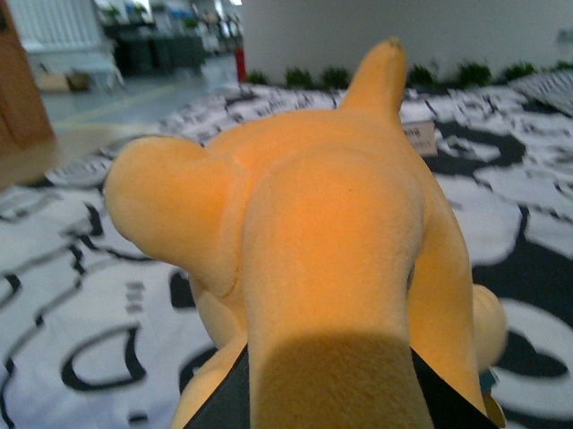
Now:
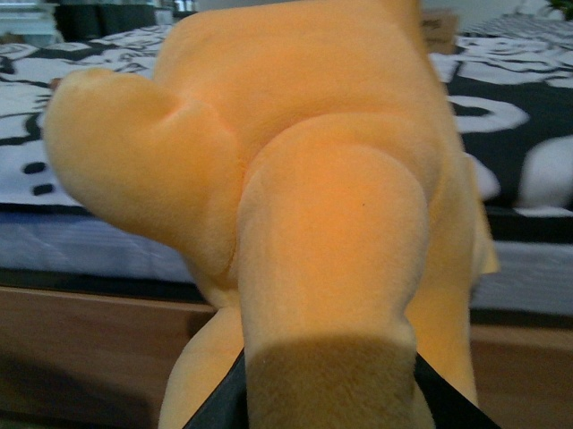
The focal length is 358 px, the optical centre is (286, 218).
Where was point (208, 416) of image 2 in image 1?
on the gripper
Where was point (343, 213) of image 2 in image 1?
moved
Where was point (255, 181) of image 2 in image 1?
moved
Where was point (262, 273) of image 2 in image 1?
moved
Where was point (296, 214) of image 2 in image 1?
moved
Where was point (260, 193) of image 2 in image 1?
moved
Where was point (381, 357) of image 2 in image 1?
on the gripper
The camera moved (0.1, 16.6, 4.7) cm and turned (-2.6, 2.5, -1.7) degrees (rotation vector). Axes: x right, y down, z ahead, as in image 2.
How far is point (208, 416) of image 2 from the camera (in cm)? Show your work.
Same point in image 1: it moves with the camera, so can't triangulate
Depth by eye ≈ 5.7 cm
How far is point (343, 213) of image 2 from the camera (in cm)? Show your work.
Same point in image 1: it moved, so can't triangulate
Depth by eye ≈ 6.2 cm
